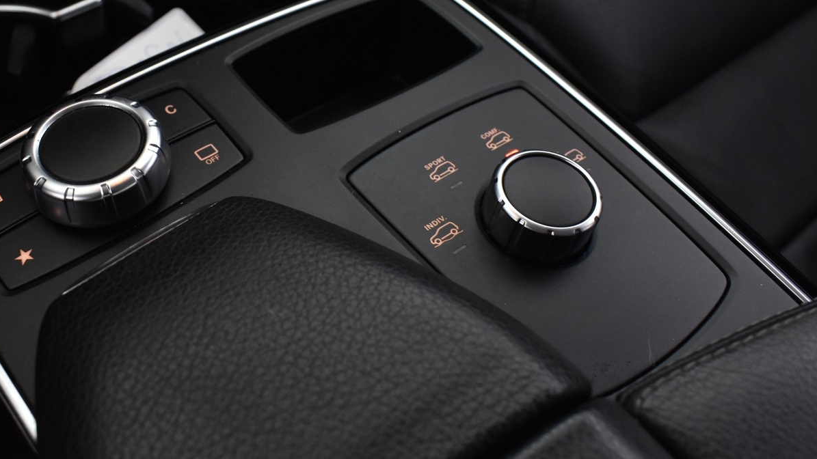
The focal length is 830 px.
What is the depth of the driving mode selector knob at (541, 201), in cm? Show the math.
Opposite edges: (480, 208), (601, 208)
Real size ≈ 3.8 cm
Size in the image = 601 - 480 = 121 px
Depth = focal length × real size / size in the image = 830 × 3.8 / 121 = 26.1 cm
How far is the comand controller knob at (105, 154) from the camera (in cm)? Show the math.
Opposite edges: (21, 162), (171, 162)
Real size ≈ 4.7 cm
Size in the image = 171 - 21 = 150 px
Depth = focal length × real size / size in the image = 830 × 4.7 / 150 = 26.0 cm
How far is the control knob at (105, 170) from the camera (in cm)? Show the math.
Opposite edges: (21, 162), (170, 162)
Real size ≈ 4.7 cm
Size in the image = 170 - 21 = 149 px
Depth = focal length × real size / size in the image = 830 × 4.7 / 149 = 26.2 cm
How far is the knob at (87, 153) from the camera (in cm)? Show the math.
Opposite edges: (21, 162), (170, 162)
Real size ≈ 4.7 cm
Size in the image = 170 - 21 = 149 px
Depth = focal length × real size / size in the image = 830 × 4.7 / 149 = 26.2 cm
